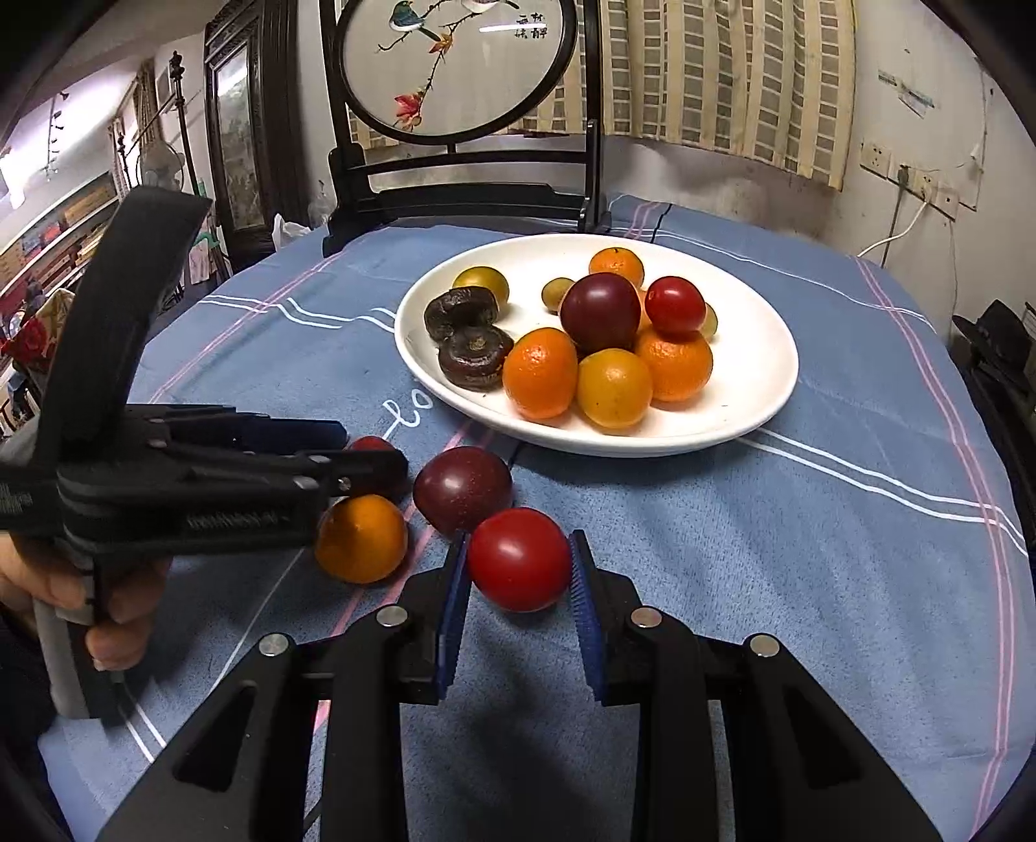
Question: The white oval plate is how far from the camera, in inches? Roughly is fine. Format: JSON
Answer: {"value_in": 9}

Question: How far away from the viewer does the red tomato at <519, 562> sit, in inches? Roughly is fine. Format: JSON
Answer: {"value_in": 4}

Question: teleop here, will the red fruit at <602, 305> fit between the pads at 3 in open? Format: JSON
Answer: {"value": true}

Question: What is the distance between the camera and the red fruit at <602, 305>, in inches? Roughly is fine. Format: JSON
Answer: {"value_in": 7}

